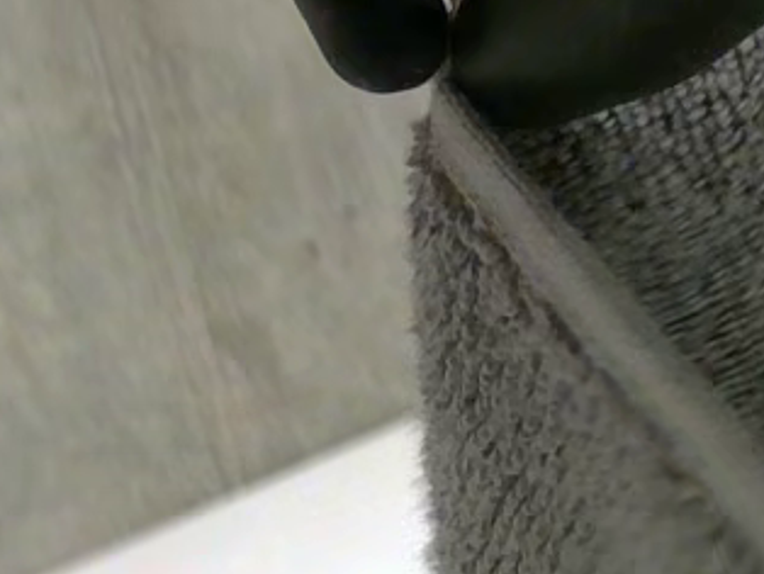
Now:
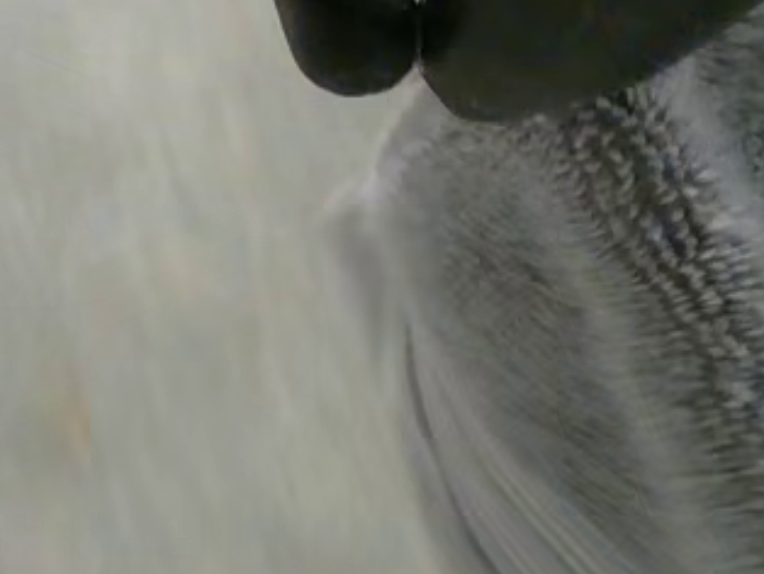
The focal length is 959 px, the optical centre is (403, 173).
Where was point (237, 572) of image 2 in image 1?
out of view
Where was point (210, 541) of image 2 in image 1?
out of view
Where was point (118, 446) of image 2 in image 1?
out of view
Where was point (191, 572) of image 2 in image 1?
out of view
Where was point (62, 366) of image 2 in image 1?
out of view
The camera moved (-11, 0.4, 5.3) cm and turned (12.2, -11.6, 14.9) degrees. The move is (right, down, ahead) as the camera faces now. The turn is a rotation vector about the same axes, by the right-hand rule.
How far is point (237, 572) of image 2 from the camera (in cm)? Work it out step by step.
Same point in image 1: out of view, so can't triangulate
Depth by eye ≈ 52.3 cm
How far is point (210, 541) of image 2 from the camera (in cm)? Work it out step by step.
Same point in image 1: out of view, so can't triangulate
Depth by eye ≈ 52.5 cm
